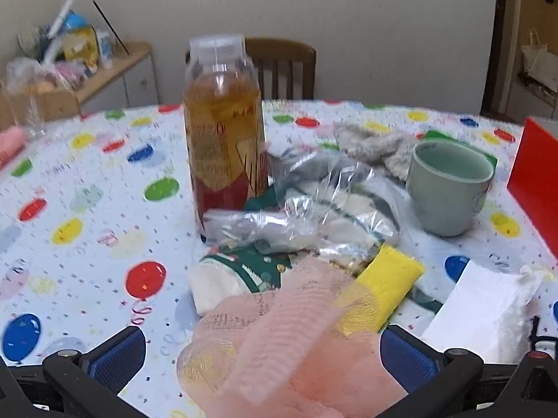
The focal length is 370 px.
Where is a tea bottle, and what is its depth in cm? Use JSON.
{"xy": [223, 130], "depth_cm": 26.8}
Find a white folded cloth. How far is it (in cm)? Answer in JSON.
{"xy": [484, 307], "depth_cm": 25.7}
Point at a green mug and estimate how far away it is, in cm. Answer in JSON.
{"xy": [449, 190], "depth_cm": 29.4}
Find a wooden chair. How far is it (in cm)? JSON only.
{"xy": [284, 49], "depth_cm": 106.4}
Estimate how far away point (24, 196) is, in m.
0.434
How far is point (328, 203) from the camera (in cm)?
33.5
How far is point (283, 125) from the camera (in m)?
0.545
